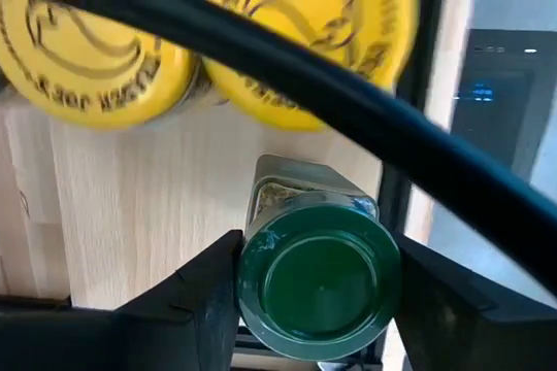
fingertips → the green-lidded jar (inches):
0.9
